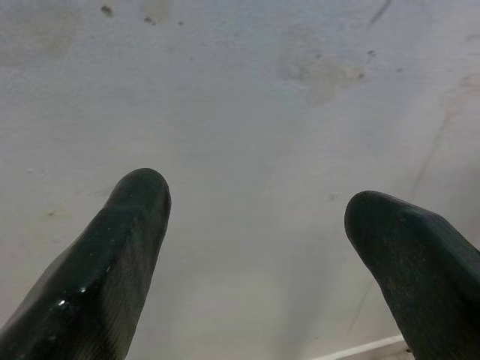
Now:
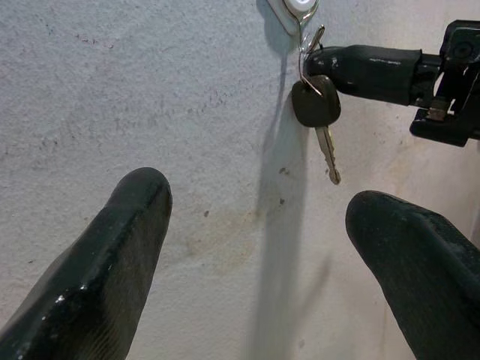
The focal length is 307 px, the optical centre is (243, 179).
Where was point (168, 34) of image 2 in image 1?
out of view
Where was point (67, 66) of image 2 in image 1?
out of view
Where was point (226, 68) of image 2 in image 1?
out of view
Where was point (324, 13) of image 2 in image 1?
out of view
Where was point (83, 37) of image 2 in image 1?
out of view
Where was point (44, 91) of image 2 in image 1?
out of view
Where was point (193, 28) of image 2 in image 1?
out of view
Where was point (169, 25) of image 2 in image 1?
out of view
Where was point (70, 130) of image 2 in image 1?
out of view
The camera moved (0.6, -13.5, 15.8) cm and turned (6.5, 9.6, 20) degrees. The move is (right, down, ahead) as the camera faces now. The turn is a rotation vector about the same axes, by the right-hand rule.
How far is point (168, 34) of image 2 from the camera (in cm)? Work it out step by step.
Match in image 1: out of view, so can't triangulate
Depth ~ 15.0 cm
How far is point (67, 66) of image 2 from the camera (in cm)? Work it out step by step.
Match in image 1: out of view, so can't triangulate
Depth ~ 13.0 cm
